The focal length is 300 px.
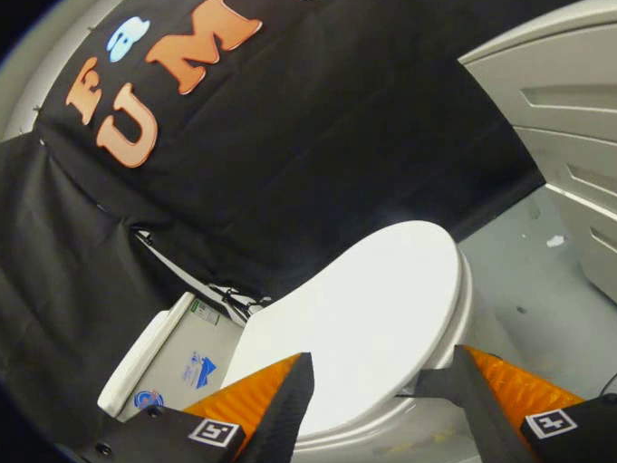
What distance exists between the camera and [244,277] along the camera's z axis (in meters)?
0.785

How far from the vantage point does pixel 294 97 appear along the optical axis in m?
0.555

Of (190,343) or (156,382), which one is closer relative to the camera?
(156,382)

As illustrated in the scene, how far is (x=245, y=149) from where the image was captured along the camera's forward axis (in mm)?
627

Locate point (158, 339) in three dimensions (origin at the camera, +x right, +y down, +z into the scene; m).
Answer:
(-0.296, 0.220, 0.473)

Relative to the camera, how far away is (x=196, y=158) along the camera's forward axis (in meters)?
0.658

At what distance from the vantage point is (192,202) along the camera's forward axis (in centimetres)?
71.6

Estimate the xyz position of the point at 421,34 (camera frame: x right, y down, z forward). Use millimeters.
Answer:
(190, -455, 434)

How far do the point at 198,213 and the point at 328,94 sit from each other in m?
0.446

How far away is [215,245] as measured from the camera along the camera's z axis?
0.763 m

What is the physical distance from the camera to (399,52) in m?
0.465

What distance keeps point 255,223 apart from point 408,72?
0.508 m

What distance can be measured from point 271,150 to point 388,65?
314mm

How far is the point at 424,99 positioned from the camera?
1.645ft

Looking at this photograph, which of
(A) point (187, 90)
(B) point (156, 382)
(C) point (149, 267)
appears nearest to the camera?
(B) point (156, 382)

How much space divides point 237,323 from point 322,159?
1.462 ft

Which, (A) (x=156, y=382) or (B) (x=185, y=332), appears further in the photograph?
(B) (x=185, y=332)

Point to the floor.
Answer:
[563,308]
